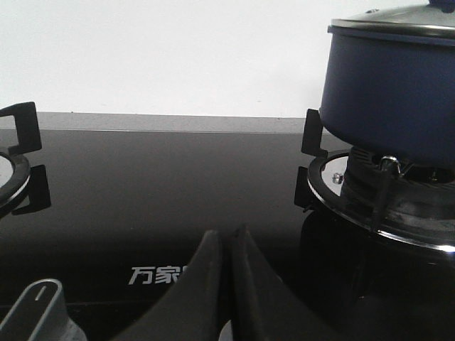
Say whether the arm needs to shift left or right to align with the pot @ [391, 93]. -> right
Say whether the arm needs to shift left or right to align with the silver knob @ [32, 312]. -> left
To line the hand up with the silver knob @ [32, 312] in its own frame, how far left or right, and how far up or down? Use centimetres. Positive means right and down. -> -8.7, 4.9
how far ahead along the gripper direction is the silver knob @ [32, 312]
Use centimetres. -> 2.7
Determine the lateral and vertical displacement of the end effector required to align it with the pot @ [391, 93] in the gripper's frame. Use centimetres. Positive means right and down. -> 11.3, -2.8
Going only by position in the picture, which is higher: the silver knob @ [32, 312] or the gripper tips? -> the gripper tips
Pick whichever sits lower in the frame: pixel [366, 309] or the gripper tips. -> pixel [366, 309]
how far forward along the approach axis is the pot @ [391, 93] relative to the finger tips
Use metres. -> 0.140
